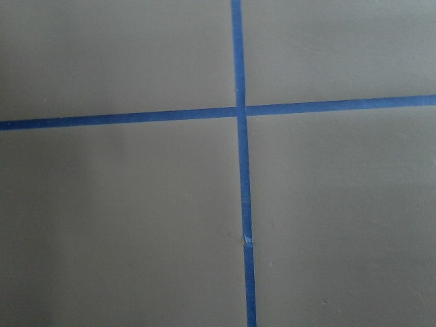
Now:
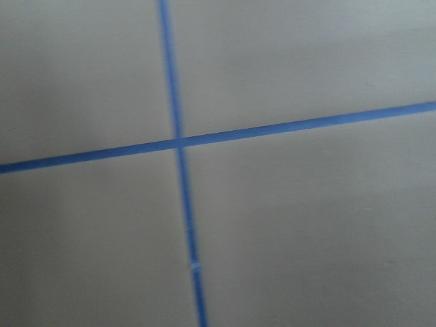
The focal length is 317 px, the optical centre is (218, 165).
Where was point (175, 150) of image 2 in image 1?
[235, 118]
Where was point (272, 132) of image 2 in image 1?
[342, 107]
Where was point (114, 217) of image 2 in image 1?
[166, 184]
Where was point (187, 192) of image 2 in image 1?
[244, 164]
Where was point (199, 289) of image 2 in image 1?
[248, 266]
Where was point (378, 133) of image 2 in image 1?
out of view
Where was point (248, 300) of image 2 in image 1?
[299, 281]
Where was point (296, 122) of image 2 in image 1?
[370, 99]
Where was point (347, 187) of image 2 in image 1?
[417, 172]
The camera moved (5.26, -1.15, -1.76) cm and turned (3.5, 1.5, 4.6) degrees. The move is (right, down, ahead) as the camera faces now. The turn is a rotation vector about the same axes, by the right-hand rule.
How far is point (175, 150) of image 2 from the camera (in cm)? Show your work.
Match in image 1: (235, 118)
Lens distortion: small
Without the rotation = (235, 118) rotated by (-3.5, -1.5, -4.6) degrees = (224, 137)
Disparity in x = 224 - 175 = 49 px
Pixels from centre = 224 - 218 = 6 px
Depth = (focal length × move right - pixels from centre × move ahead) / disparity = (317 × 5.26 - 6 × (-1.76)) / 49 = (1667.42 - (-10.56)) / 49 = 1677.98 / 49 = 34.2 cm
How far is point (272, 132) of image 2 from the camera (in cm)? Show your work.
Match in image 1: (342, 107)
Lens distortion: small
Without the rotation = (342, 107) rotated by (-3.5, -1.5, -4.6) degrees = (327, 118)
Disparity in x = 327 - 272 = 55 px
Pixels from centre = 327 - 218 = 109 px
Depth = (focal length × move right - pixels from centre × move ahead) / disparity = (317 × 5.26 - 109 × (-1.76)) / 55 = (1667.42 - (-191.84)) / 55 = 1859.26 / 55 = 33.8 cm
